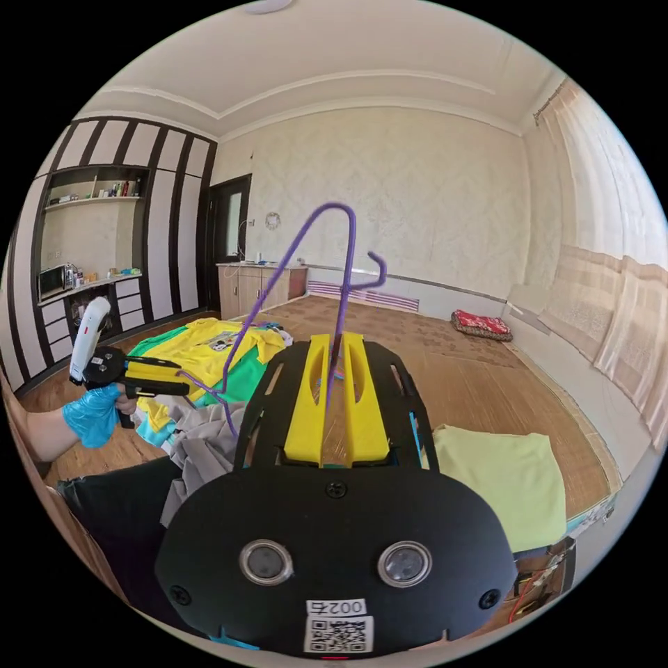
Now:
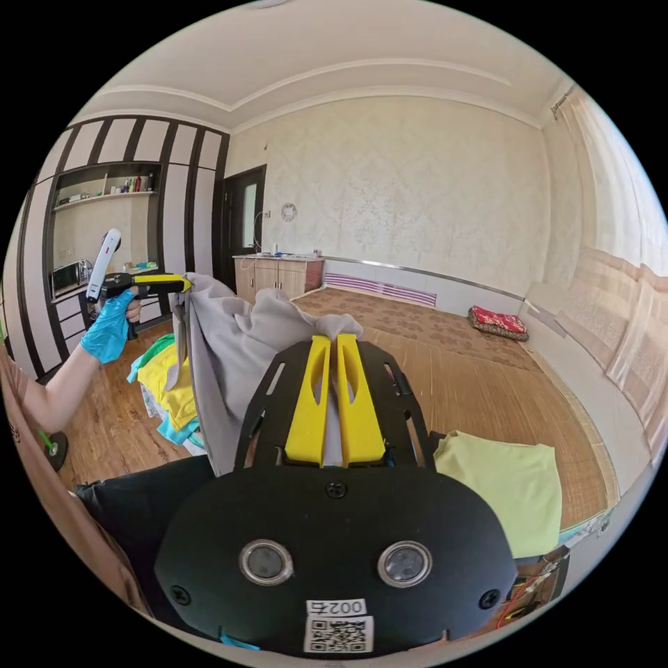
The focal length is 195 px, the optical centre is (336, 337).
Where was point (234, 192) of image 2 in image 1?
[219, 200]
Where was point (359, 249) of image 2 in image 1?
[342, 257]
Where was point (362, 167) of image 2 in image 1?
[345, 176]
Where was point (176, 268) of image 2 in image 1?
[160, 277]
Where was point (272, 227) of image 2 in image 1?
[256, 235]
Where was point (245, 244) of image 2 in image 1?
[229, 252]
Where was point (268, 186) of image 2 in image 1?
[253, 195]
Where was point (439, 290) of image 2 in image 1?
[421, 295]
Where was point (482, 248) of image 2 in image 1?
[463, 254]
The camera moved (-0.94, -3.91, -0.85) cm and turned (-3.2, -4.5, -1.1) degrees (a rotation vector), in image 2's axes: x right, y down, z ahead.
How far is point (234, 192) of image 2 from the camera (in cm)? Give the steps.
Same point in image 1: (219, 200)
Lens distortion: too large to triangulate
Depth by eye: about 258.3 cm
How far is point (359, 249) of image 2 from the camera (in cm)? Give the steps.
Same point in image 1: (342, 257)
Lens distortion: small
With the camera's turn undone = (342, 257) rotated by (3.2, 4.5, 1.1) degrees = (359, 244)
Parallax in y = 244 - 249 = -5 px, too small to triangulate
Depth by eye: about 219.6 cm
